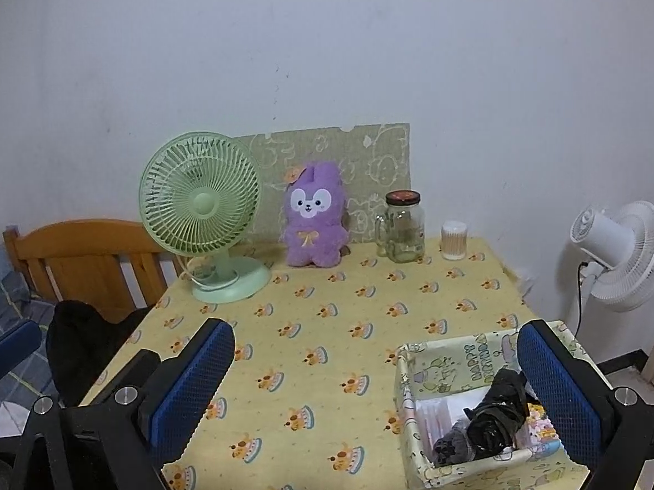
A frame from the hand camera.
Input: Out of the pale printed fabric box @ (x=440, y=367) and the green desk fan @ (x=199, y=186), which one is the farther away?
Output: The green desk fan.
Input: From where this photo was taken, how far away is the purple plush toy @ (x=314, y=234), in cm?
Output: 70.0 cm.
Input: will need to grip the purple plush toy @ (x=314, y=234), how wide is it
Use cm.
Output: 12.0 cm.
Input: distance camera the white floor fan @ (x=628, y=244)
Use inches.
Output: 25.7 in.
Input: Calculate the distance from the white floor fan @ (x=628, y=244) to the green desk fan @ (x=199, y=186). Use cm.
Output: 90.2 cm.
